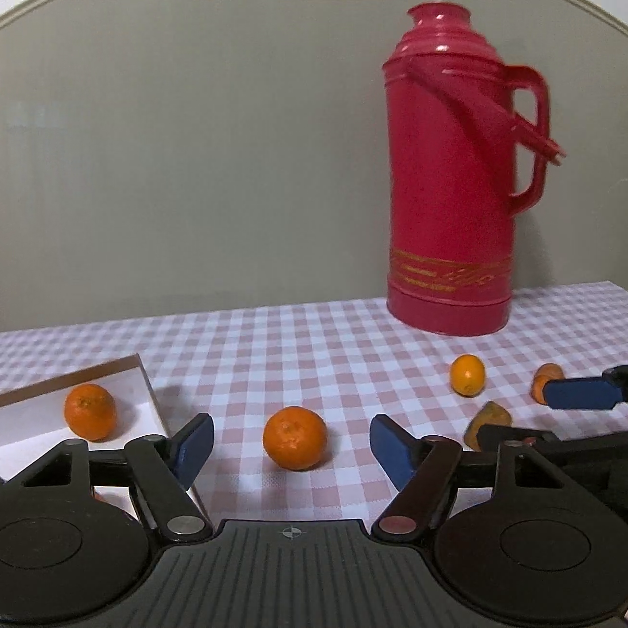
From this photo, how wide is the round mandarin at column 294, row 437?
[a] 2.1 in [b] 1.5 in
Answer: b
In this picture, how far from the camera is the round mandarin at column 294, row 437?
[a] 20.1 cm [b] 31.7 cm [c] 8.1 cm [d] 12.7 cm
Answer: a
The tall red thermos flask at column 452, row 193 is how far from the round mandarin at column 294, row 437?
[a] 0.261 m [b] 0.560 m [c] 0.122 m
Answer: a
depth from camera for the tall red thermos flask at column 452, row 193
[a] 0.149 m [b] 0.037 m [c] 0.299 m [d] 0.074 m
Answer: c
